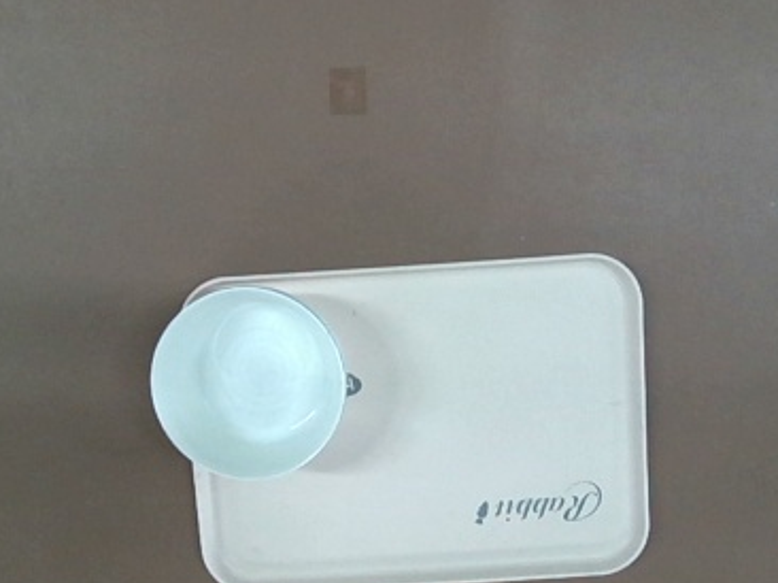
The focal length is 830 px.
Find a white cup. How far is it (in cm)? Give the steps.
Position in the image: (251, 381)
Opposite edges: (179, 314), (316, 451)
Size in pixels = √((316 - 179)² + (451 - 314)²) = 194 px
Physical size ≈ 11.9 cm
Depth = focal length × physical size / size in pixels = 830 × 11.9 / 194 = 50.9 cm
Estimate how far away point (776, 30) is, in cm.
52.5
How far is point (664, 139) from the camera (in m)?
0.54
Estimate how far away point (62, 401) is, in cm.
56.5
